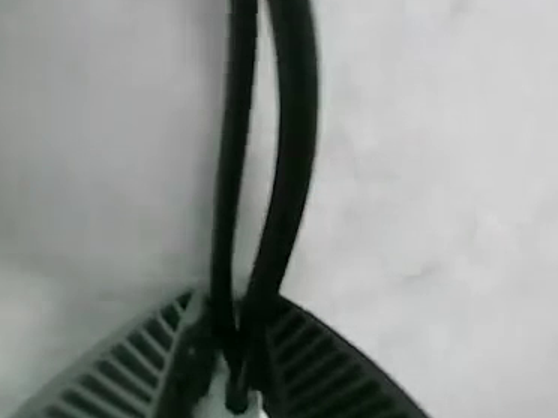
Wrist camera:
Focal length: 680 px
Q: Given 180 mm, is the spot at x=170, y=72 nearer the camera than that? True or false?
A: true
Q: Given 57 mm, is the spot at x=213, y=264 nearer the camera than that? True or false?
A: false
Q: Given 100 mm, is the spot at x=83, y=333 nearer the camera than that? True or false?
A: false
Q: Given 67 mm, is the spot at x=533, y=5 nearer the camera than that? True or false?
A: false
